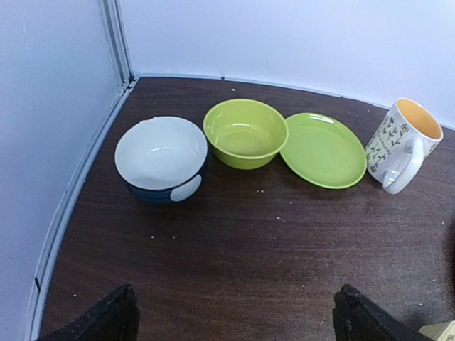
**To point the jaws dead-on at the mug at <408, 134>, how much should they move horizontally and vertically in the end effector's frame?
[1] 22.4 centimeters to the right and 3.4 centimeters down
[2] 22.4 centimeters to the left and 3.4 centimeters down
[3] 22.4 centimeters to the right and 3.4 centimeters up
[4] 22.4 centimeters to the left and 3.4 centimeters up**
3

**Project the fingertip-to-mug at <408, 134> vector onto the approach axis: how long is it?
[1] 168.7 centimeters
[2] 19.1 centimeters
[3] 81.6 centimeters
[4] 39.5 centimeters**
2

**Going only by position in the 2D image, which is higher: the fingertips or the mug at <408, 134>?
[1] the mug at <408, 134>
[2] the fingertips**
1

